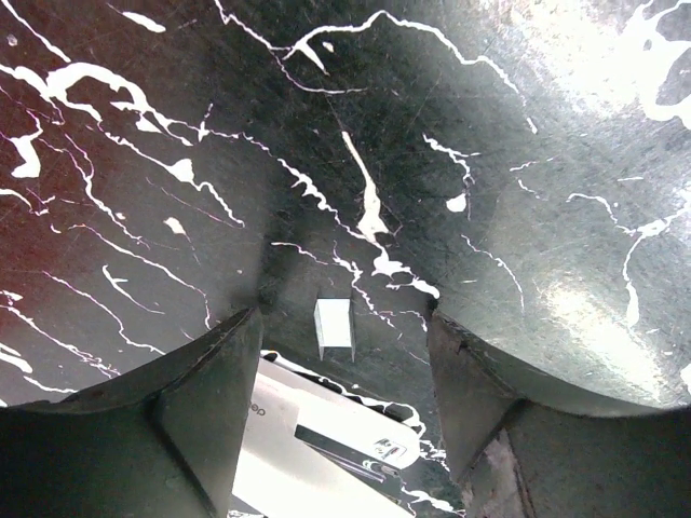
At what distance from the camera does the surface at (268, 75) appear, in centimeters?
approximately 10.8 centimeters
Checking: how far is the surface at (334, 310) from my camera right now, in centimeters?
approximately 15.4 centimeters
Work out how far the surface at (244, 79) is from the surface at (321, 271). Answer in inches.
approximately 2.5 inches
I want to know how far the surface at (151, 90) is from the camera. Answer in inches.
approximately 4.5 inches
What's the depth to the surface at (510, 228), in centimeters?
approximately 12.8 centimeters
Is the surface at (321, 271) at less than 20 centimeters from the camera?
yes
